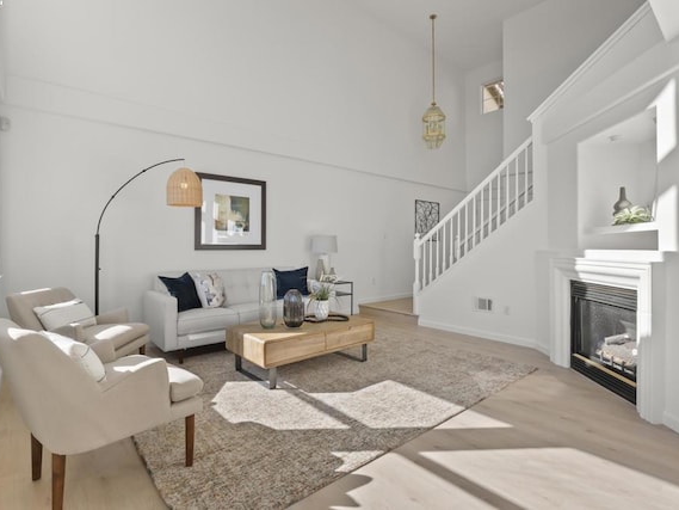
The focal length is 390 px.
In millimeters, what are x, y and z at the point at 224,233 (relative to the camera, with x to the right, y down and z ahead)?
(-1566, -295, 5385)

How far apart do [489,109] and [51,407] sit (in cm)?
930

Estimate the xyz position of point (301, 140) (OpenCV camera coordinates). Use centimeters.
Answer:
(-60, -180, 616)

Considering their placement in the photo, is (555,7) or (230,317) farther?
(555,7)

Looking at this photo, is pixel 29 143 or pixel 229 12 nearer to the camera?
pixel 29 143

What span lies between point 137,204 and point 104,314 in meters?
1.49

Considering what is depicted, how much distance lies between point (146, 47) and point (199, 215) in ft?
6.72

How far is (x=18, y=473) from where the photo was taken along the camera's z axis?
2.12m

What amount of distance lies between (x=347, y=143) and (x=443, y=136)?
1624 millimetres

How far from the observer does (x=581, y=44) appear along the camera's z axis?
6091mm

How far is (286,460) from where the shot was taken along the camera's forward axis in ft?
7.22

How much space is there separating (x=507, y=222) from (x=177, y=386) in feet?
13.6

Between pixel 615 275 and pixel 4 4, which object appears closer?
pixel 615 275

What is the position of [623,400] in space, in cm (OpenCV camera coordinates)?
(224, 115, 303)

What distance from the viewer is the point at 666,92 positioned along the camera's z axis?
2621mm

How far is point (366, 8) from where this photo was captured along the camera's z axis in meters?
6.99

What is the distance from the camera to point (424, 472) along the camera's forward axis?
6.94ft

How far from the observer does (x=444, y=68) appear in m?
8.59

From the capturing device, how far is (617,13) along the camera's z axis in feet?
18.6

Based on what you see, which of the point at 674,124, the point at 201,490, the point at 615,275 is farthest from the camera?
the point at 615,275

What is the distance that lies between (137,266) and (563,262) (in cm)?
468

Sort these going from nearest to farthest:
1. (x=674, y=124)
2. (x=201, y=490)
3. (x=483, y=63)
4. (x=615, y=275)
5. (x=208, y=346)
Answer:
(x=201, y=490) → (x=674, y=124) → (x=615, y=275) → (x=208, y=346) → (x=483, y=63)

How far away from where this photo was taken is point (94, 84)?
4.35 m
